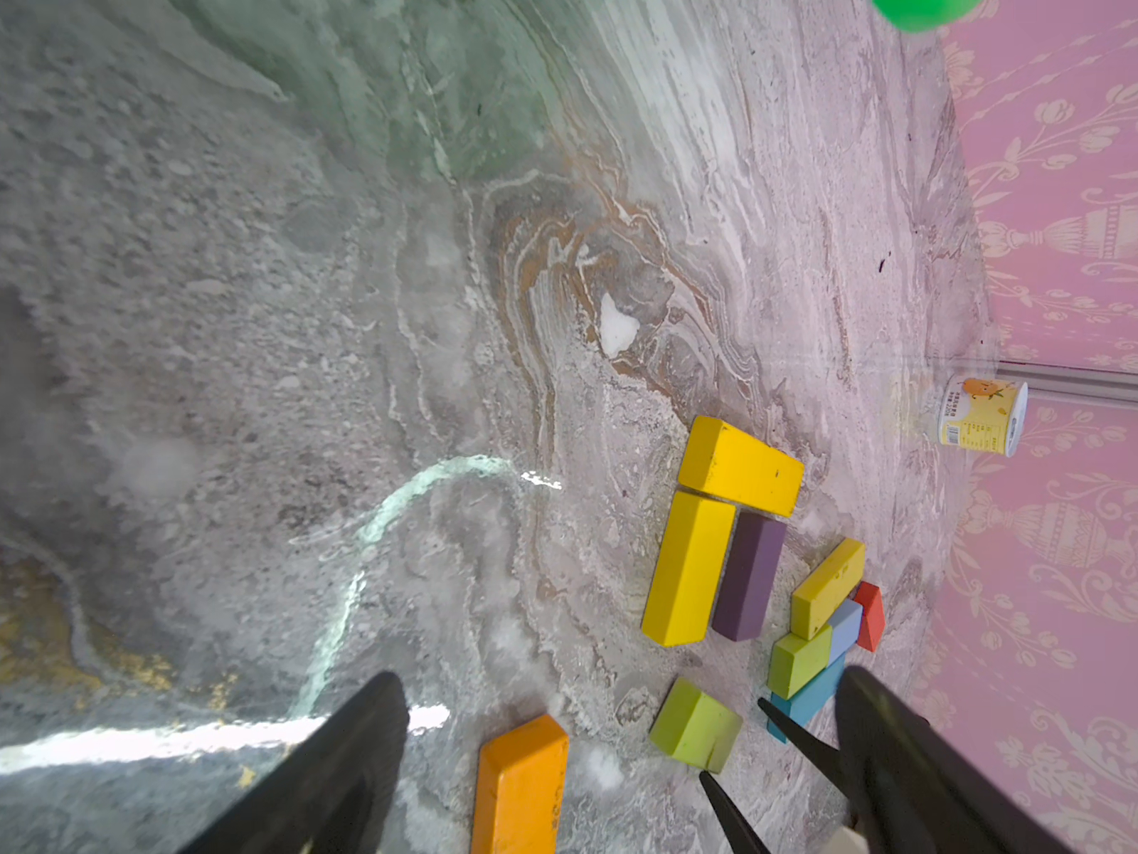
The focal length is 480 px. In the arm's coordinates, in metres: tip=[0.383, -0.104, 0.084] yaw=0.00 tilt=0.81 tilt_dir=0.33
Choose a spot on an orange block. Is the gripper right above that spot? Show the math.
Orange block: pixel (520, 784)
Spot straight below the gripper: (457, 560)
Error right in the image ≈ 0.009 m
Error up in the image ≈ -0.073 m
Image right, in the arm's axes = (cos(yaw), sin(yaw)) = (cos(0.00), sin(0.00)) = (1.000, 0.000)
Image up, in the arm's axes = (-sin(yaw), cos(yaw)) = (0.000, 1.000)
Move = error right × image right + error up × image up = 0.009 × (1.000, 0.000) + (-0.073) × (0.000, 1.000) = (0.009, -0.073) m
New position = tip + move = (0.383, -0.104) + (0.009, -0.073) = (0.392, -0.177) m
Length of the move = √(0.009² + (-0.073)²) = 0.074 m
Lined up (within 0.02 m)? 0.074 ≥ 0.02, so no
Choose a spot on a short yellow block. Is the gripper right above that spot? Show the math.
Short yellow block: pixel (734, 467)
Spot straight below the gripper: (457, 560)
Error right in the image ≈ 0.125 m
Error up in the image ≈ 0.002 m
Image right, in the arm's axes = (cos(yaw), sin(yaw)) = (cos(0.00), sin(0.00)) = (1.000, 0.000)
Image up, in the arm's axes = (-sin(yaw), cos(yaw)) = (0.000, 1.000)
Move = error right × image right + error up × image up = 0.125 × (1.000, 0.000) + 0.002 × (0.000, 1.000) = (0.125, 0.002) m
New position = tip + move = (0.383, -0.104) + (0.125, 0.002) = (0.508, -0.102) m
Length of the move = √(0.125² + 0.002²) = 0.125 m
Lined up (within 0.02 m)? 0.125 ≥ 0.02, so no
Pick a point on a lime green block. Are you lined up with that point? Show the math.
Lime green block: pixel (695, 727)
Spot straight below the gripper: (457, 560)
Error right in the image ≈ 0.102 m
Error up in the image ≈ -0.115 m
Image right, in the arm's axes = (cos(yaw), sin(yaw)) = (cos(0.00), sin(0.00)) = (1.000, 0.000)
Image up, in the arm's axes = (-sin(yaw), cos(yaw)) = (0.000, 1.000)
Move = error right × image right + error up × image up = 0.102 × (1.000, 0.000) + (-0.115) × (0.000, 1.000) = (0.102, -0.115) m
New position = tip + move = (0.383, -0.104) + (0.102, -0.115) = (0.485, -0.219) m
Length of the move = √(0.102² + (-0.115)²) = 0.154 m
Lined up (within 0.02 m)? 0.154 ≥ 0.02, so no
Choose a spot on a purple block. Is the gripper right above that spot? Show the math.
Purple block: pixel (757, 541)
Spot straight below the gripper: (457, 560)
Error right in the image ≈ 0.153 m
Error up in the image ≈ -0.043 m (measured in the arm's xy plane; from this camera angle, the point appears above the landing spot)
Image right, in the arm's axes = (cos(yaw), sin(yaw)) = (cos(0.00), sin(0.00)) = (1.000, 0.000)
Image up, in the arm's axes = (-sin(yaw), cos(yaw)) = (0.000, 1.000)
Move = error right × image right + error up × image up = 0.153 × (1.000, 0.000) + (-0.043) × (0.000, 1.000) = (0.153, -0.043) m
New position = tip + move = (0.383, -0.104) + (0.153, -0.043) = (0.536, -0.147) m
Length of the move = √(0.153² + (-0.043)²) = 0.159 m
Lined up (within 0.02 m)? 0.159 ≥ 0.02, so no
